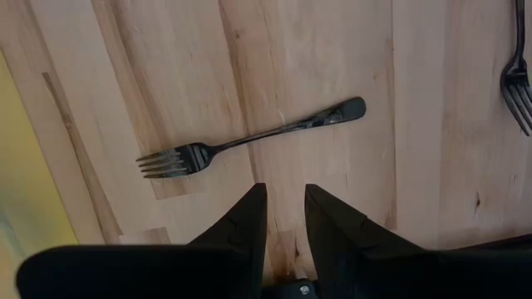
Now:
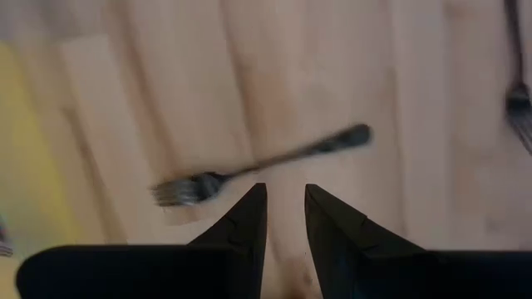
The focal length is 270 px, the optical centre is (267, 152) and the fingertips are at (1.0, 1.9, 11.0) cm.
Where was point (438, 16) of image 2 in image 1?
out of view
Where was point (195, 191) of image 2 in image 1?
[184, 163]
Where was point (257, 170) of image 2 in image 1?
[248, 142]
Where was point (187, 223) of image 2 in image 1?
[176, 196]
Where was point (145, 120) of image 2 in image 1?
[131, 89]
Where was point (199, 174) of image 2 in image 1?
[187, 145]
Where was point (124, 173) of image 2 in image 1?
[110, 144]
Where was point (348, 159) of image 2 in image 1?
[341, 133]
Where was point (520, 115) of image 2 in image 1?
[517, 93]
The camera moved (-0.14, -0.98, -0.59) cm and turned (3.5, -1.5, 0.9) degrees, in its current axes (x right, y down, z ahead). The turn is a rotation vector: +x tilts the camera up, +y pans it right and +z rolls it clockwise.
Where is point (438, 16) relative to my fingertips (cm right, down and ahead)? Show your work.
Match in image 1: out of view, so can't triangulate
Estimated depth ~ 22.5 cm
Right of the camera ~ 14.4 cm
Down from the camera ~ -11.5 cm
Offset = (right, down, depth) - fingertips = (14.4, -11.5, 22.5) - (1.0, 1.9, 11.0) = (13.4, -13.4, 11.5) cm
Between the fingers? no
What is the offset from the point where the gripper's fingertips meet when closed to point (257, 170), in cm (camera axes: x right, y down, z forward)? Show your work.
Match in image 1: (248, 142)
Lens distortion: small
Without the rotation = (248, 142) rotated by (-3.5, 1.5, -0.9) degrees = (255, 159)
Parallax in y = 159 - 170 = -11 px
Pixels from centre = 159 - 152 = 7 px
Depth = (focal length * move down - pixels from centre * move ahead) / parallax = (270 * (-0.98) - 7 * (-0.59)) / (-11) = (-264.6 - (-4.13)) / (-11) = -260.47 / (-11) = 23.7 cm
Right of the camera = (x - centre x) * depth / focal length = (257 - 267) * 23.7 / 270 = -0.9 cm
Down from the camera = (y - centre y) * depth / focal length = (170 - 152) * 23.7 / 270 = 1.6 cm
Offset = (right, down, depth) - fingertips = (-0.9, 1.6, 23.7) - (1.0, 1.9, 11.0) = (-1.9, -0.3, 12.7) cm
Between the fingers? no
